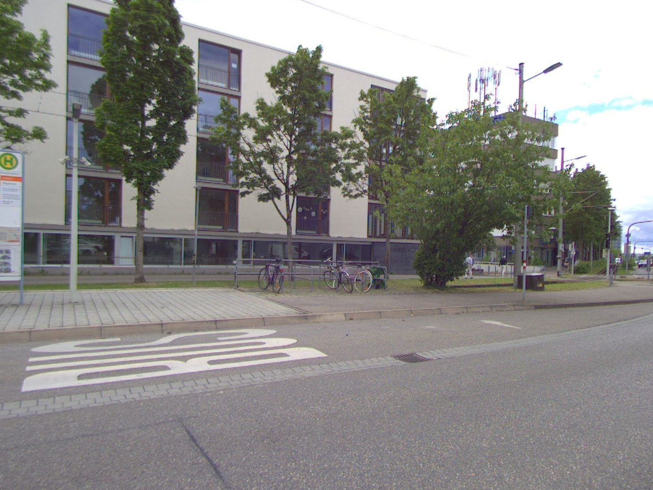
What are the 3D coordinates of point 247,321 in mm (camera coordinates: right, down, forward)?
(-1556, 1454, 8642)

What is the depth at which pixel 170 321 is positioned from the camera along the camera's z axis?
7924mm

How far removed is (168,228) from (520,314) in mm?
17848

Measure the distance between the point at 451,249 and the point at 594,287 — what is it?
27.5 ft

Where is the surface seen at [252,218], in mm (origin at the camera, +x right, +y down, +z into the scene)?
(-4558, -1538, 26971)

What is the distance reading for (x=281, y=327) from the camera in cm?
846

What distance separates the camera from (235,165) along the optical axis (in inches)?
800

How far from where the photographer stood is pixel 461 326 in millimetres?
9372

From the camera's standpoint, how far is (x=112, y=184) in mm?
25267

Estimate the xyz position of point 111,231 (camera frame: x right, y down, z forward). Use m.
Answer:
(-10.74, -0.63, 21.83)

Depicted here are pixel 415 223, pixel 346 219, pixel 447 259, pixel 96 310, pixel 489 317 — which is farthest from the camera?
pixel 346 219

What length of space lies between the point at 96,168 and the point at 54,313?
1675 centimetres

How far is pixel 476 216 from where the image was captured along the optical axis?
642 inches

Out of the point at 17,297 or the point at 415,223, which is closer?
the point at 17,297

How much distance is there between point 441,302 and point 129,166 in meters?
12.5

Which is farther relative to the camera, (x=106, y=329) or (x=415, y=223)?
(x=415, y=223)

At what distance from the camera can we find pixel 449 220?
15186 millimetres

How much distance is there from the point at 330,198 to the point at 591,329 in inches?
849

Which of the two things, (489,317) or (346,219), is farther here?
(346,219)

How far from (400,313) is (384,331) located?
2214 mm

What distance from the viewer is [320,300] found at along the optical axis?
37.0 feet

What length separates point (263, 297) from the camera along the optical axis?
11.5 metres

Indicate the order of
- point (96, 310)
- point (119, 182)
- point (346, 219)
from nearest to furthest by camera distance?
point (96, 310) → point (119, 182) → point (346, 219)
